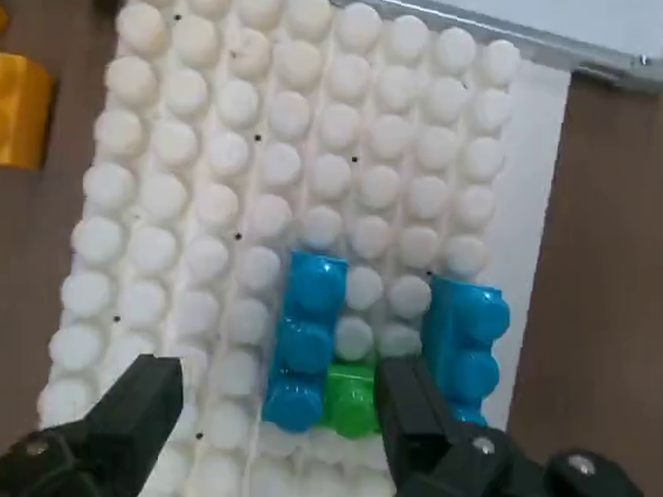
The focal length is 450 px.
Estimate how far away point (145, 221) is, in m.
0.265
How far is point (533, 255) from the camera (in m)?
0.311
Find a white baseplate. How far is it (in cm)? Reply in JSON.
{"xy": [273, 123], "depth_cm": 26.9}
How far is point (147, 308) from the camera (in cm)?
26.2
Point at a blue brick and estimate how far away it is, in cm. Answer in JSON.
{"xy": [467, 318], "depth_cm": 24.8}
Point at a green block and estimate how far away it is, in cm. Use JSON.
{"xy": [350, 415], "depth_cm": 23.6}
